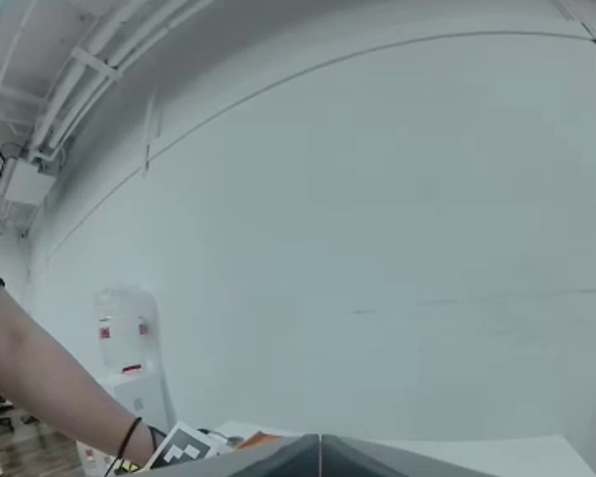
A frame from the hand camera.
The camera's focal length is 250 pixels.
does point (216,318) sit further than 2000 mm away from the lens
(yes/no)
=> No
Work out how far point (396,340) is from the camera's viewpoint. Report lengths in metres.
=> Relative to the camera, point (396,340) sits at a depth of 0.685 m.
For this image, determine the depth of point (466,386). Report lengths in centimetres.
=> Point (466,386) has a depth from the camera of 55.1 cm.
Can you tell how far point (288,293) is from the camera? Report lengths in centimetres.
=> In this image, the depth of point (288,293) is roughly 88.9 cm.
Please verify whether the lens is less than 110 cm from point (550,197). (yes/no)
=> Yes
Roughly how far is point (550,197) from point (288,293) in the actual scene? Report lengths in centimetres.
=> From point (550,197) to point (288,293) it is 93.3 cm.
